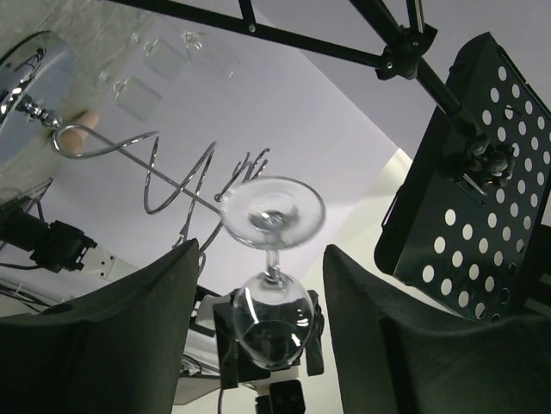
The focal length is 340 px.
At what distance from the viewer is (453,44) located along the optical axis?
684mm

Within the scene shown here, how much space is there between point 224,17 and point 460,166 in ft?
1.190

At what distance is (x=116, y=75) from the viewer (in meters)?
0.810

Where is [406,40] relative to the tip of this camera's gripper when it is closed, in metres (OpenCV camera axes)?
(0.139, -0.186, 0.186)

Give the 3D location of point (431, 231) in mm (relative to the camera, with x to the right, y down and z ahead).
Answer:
(207, 29, 441)

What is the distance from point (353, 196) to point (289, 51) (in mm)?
546

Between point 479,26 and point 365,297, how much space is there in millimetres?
727

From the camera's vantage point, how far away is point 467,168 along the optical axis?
47.0 cm

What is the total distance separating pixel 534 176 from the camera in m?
0.560

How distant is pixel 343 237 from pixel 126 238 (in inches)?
29.80

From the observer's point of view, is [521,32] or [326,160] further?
[326,160]

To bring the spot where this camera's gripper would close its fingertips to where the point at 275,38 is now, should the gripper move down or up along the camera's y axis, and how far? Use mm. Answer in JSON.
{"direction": "up", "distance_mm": 185}

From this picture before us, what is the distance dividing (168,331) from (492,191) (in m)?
0.537

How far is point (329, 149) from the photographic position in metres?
1.164

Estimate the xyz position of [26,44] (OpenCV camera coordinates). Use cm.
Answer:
(-20.9, -13.8, 28.0)

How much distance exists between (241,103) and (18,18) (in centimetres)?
78.7

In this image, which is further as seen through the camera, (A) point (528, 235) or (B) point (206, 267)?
(B) point (206, 267)

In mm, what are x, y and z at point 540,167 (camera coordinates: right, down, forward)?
(455, -71, 570)

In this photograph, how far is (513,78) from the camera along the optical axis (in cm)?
53.5

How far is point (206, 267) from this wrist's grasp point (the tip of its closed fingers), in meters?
1.010

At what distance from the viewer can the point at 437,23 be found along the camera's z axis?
65.9cm

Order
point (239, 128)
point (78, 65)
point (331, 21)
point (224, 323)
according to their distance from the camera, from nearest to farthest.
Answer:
point (224, 323), point (78, 65), point (331, 21), point (239, 128)

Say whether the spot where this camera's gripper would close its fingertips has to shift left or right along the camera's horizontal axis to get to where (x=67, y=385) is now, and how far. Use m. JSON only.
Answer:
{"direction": "left", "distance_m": 0.031}

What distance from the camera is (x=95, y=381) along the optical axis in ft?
0.218

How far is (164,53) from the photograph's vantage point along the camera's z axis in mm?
704

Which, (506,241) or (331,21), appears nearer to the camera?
(506,241)

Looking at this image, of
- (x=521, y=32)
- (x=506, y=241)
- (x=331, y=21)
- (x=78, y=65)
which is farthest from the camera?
(x=331, y=21)
